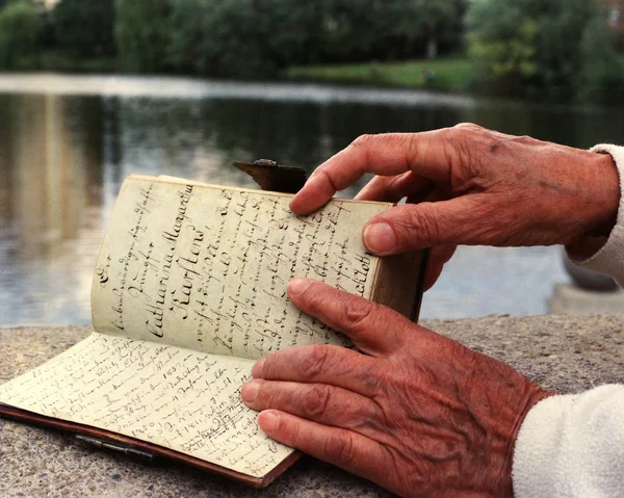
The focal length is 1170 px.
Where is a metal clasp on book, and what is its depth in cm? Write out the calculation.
Pixel: (115, 447)
Opposite edges: (76, 437), (153, 457)
Apparent span = sqrt((153 - 76)**2 + (457 - 437)**2) = 80 px
True span ~ 4.1 cm
Distance = focal length * true span / apparent span = 1170 * 4.1 / 80 = 60.0 cm
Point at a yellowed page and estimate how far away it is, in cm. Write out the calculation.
Pixel: (223, 266)
Opposite edges: (96, 272), (377, 260)
Apparent span = sqrt((377 - 96)**2 + (272 - 260)**2) = 281 px
True span ~ 15.3 cm
Distance = focal length * true span / apparent span = 1170 * 15.3 / 281 = 63.7 cm
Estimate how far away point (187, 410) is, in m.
0.607
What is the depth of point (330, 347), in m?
0.593
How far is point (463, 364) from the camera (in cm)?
60.4
